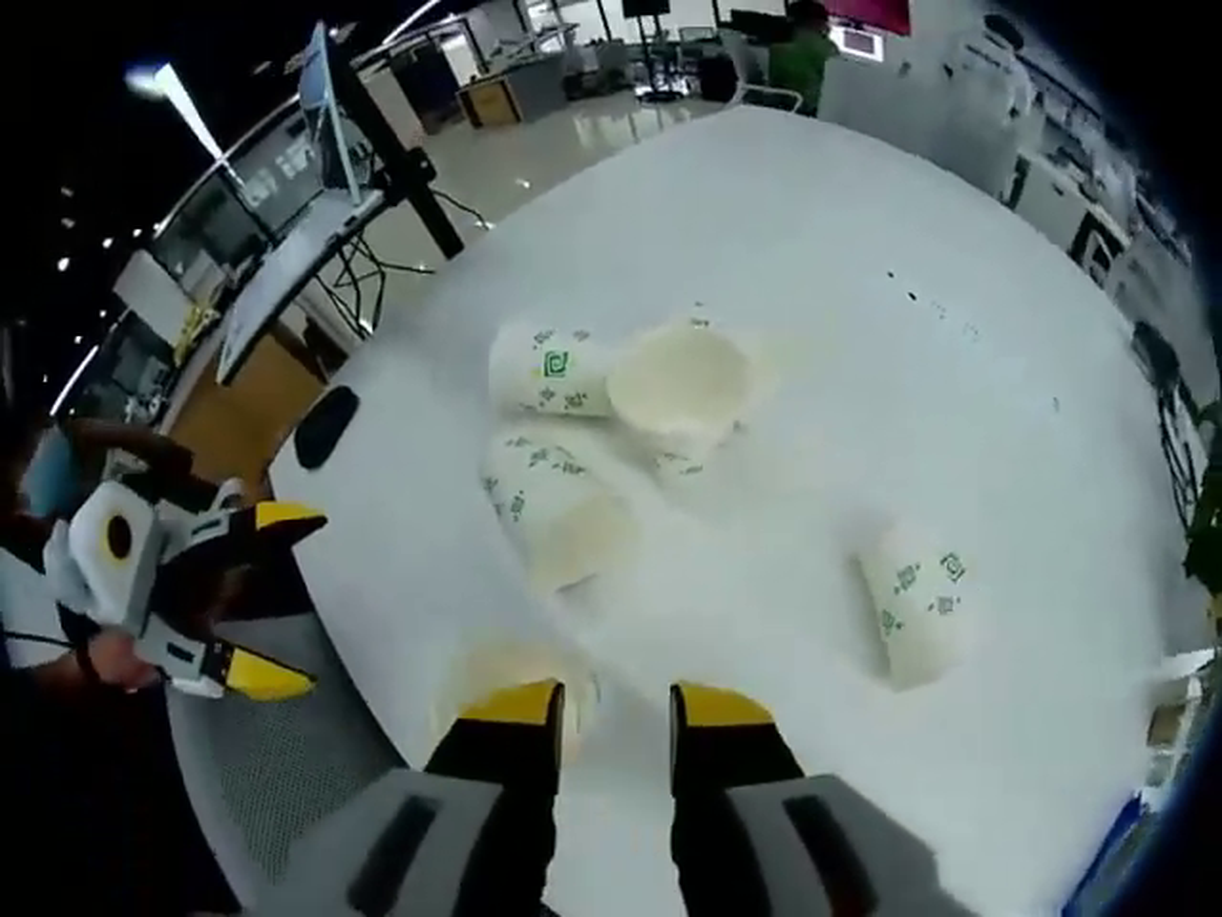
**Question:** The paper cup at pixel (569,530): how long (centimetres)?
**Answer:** 9.3

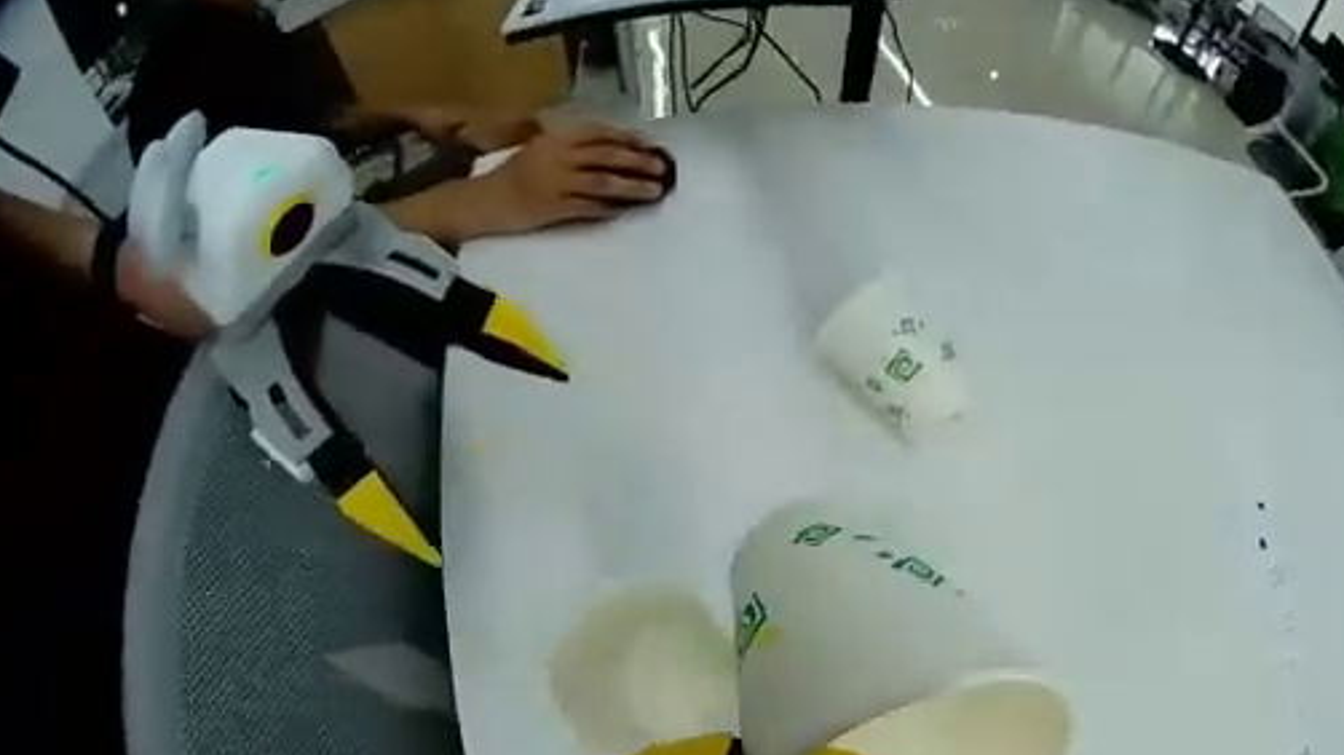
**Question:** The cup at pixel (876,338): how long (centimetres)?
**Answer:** 8.8

